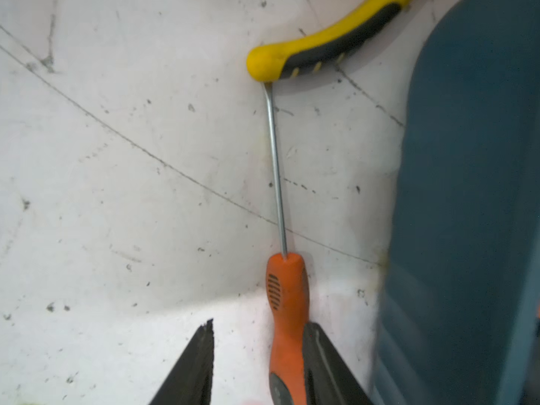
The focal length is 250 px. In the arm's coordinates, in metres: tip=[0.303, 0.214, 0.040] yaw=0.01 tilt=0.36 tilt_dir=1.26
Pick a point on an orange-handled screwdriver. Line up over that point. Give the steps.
Orange-handled screwdriver: pixel (287, 305)
Spot straight below the gripper: (250, 300)
Error right in the picture ≈ 0.015 m
Error up in the picture ≈ 0.004 m
Picture right, in the arm's axes = (cos(yaw), sin(yaw)) = (cos(0.01), sin(0.01)) = (1.000, 0.010)
Picture up, in the arm's axes = (-sin(yaw), cos(yaw)) = (-0.010, 1.000)
Move = error right × picture right + error up × picture up = 0.015 × (1.000, 0.010) + 0.004 × (-0.010, 1.000) = (0.015, 0.004) m
Target = tip + move = (0.303, 0.214) + (0.015, 0.004) = (0.318, 0.218) m
Length of the move = √(0.015² + 0.004²) = 0.016 m
Lined up before moving (within 0.02 m)? 0.016 < 0.02, so yes
